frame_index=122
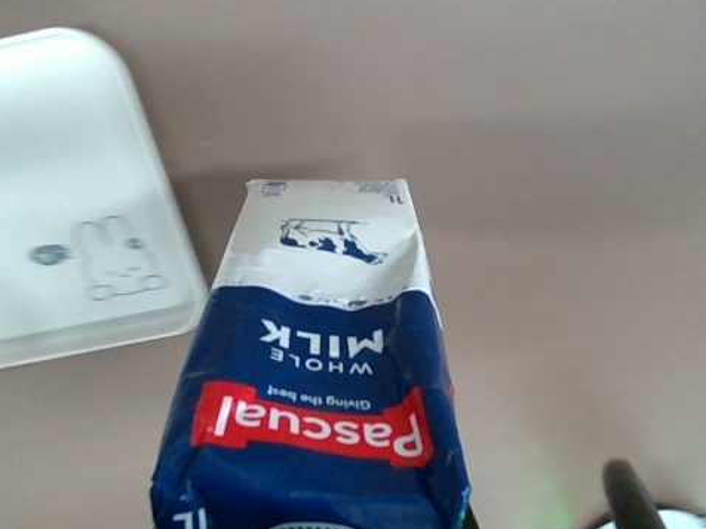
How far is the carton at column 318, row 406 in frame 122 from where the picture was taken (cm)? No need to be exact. About 13 centimetres from the camera.
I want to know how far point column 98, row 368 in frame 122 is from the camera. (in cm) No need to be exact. About 47 centimetres.
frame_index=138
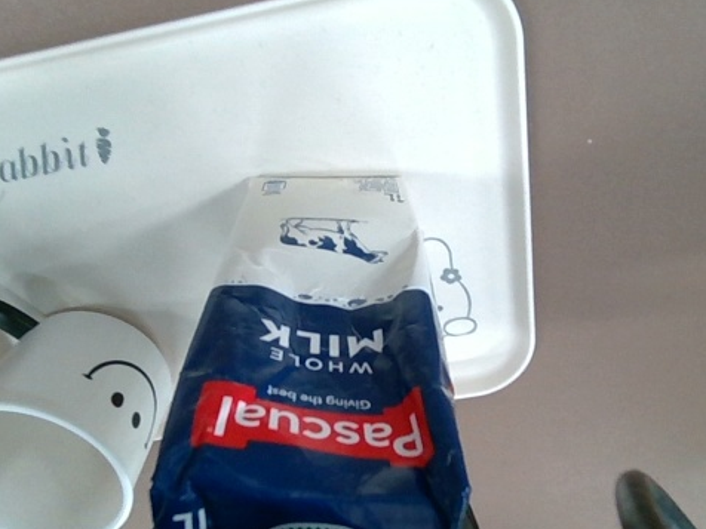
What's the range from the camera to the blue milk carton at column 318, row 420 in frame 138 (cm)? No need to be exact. I'd estimate 12 centimetres.
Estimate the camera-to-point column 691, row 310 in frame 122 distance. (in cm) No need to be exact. About 47 centimetres.
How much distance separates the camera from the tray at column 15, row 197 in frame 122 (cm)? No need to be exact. Approximately 40 centimetres.
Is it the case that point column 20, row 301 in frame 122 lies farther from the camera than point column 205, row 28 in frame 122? Yes.
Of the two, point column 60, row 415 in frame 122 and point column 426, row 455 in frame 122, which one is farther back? Looks like point column 60, row 415 in frame 122.
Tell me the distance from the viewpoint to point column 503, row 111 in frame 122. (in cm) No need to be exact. 39 centimetres, roughly.
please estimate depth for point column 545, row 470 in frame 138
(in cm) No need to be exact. About 38 centimetres.
